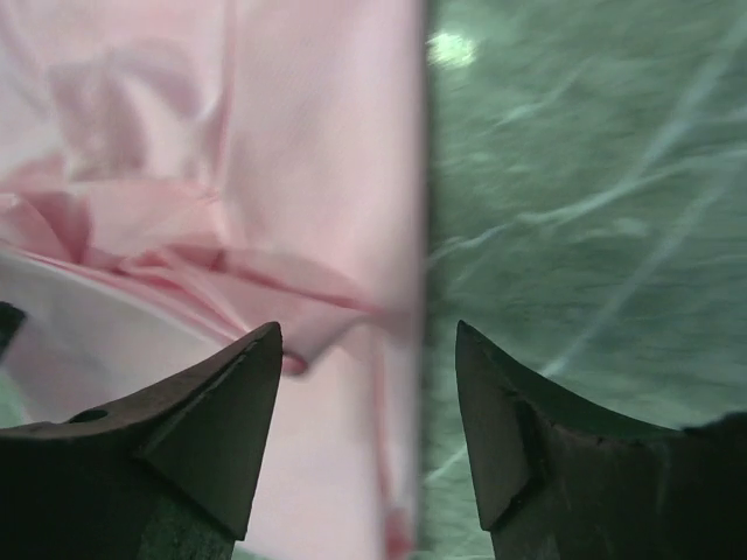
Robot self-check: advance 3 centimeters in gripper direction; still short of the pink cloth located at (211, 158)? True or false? True.
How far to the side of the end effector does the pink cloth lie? It's 5.6 centimeters to the left.
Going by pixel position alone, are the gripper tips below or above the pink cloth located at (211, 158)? The gripper tips appear below the pink cloth located at (211, 158) in the image.
